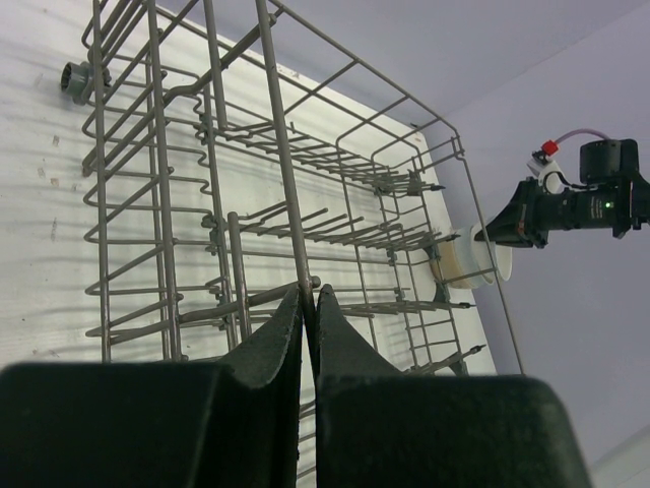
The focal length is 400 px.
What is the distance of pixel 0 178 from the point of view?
27.8 cm

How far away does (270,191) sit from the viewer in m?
0.478

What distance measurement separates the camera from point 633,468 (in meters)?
0.506

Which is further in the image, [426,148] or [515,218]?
[426,148]

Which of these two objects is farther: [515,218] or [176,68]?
[515,218]

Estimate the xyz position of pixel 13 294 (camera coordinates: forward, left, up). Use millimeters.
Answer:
(265, 215, -32)

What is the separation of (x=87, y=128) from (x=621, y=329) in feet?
3.004

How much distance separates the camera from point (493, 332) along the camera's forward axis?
35.53 inches

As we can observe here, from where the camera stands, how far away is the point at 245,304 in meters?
0.180

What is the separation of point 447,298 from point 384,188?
220 mm

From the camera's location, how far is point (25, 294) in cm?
27.0

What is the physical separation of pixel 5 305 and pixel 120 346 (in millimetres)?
79

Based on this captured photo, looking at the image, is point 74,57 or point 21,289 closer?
point 21,289

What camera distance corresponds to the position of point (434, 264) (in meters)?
0.726

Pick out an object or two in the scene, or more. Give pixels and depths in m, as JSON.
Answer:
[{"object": "white bowls", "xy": [475, 266], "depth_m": 0.688}]

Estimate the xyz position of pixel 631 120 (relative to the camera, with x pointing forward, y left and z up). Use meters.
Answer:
(0.743, -0.569, 0.240)

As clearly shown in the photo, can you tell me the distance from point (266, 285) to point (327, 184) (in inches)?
8.01

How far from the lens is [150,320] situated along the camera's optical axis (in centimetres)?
32.7
